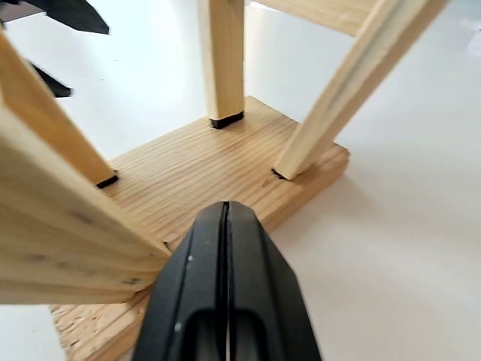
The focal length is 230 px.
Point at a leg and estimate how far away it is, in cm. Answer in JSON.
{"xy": [221, 15], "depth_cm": 16.8}
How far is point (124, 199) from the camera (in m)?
0.168
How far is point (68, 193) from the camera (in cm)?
6.0
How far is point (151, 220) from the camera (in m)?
0.156
